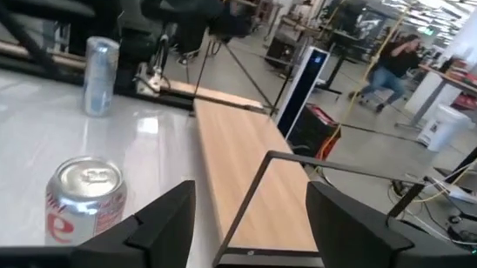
Query: Someone sees this photo directly on a screen. Which half, left or right, should they look at to find the slim blue-tabbed can located at <102, 52>?
Result: left
Query: A rangefinder aimed at the slim blue-tabbed can located at <102, 52> accidentally measured the silver-topped can located at <86, 186> instead. Is the resulting reading for the slim blue-tabbed can located at <102, 52> too low or too high?
Result: too low
